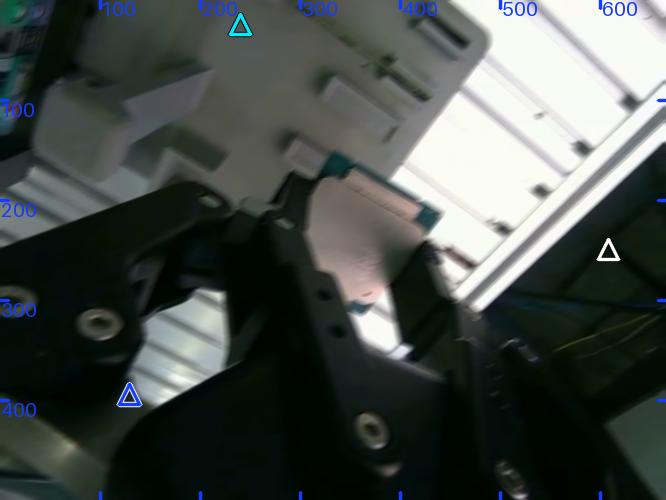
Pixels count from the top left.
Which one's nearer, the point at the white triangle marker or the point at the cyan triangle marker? point at the cyan triangle marker
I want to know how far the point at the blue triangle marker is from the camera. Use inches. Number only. 2.5
